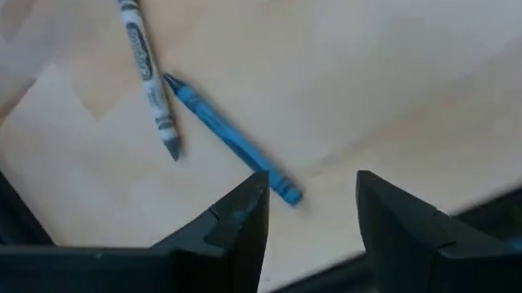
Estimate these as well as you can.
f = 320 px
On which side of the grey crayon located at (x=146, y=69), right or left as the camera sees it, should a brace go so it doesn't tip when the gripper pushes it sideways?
left
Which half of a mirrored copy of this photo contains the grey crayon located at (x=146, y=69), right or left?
right
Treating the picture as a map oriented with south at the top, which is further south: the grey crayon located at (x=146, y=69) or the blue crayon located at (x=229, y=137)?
the grey crayon
